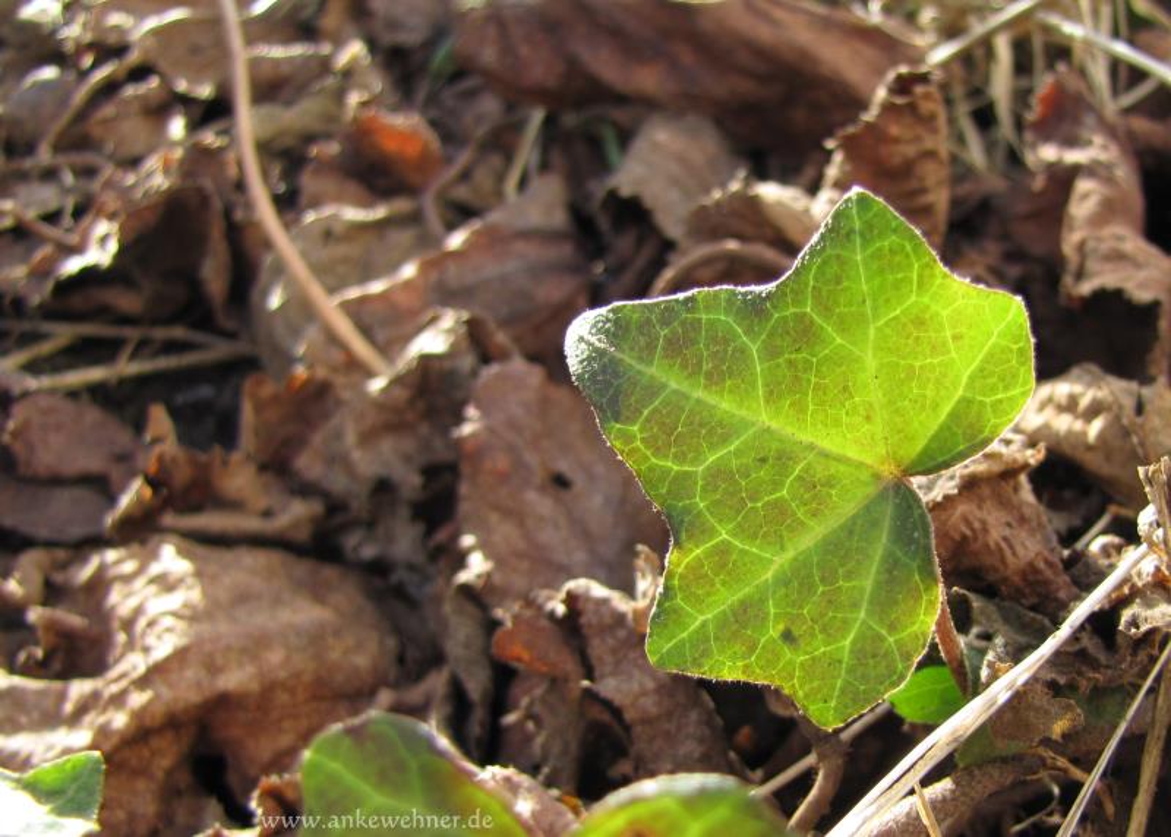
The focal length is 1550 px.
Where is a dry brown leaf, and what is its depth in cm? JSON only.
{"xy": [488, 280], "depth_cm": 17.6}
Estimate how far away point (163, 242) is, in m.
0.178
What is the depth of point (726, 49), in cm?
18.1
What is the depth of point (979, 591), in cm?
13.0
